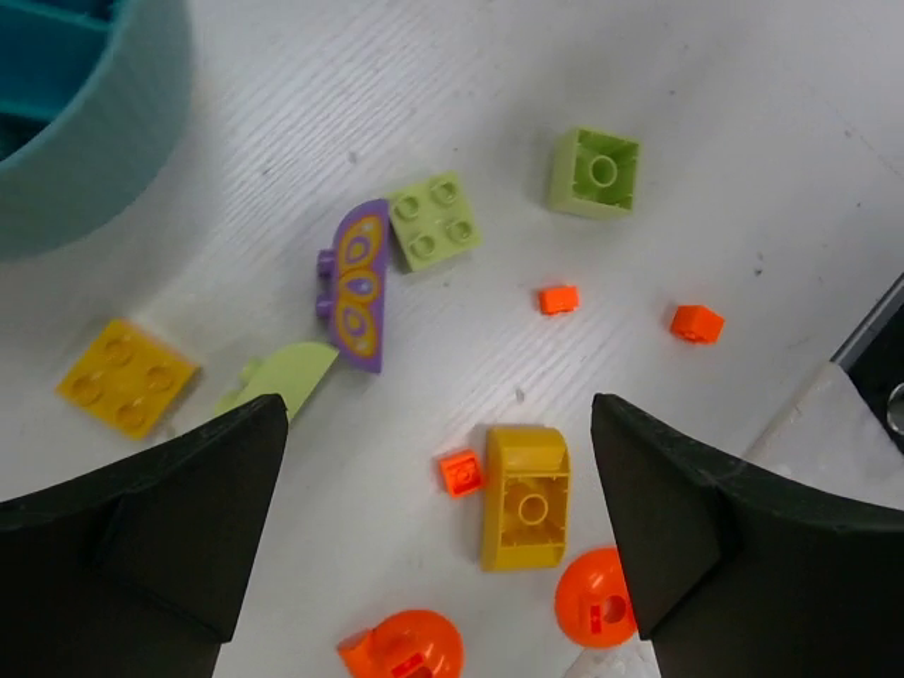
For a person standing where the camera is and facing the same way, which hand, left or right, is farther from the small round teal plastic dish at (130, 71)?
right
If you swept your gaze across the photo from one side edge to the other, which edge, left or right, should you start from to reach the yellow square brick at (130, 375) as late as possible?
right
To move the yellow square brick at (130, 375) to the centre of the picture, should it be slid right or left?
right
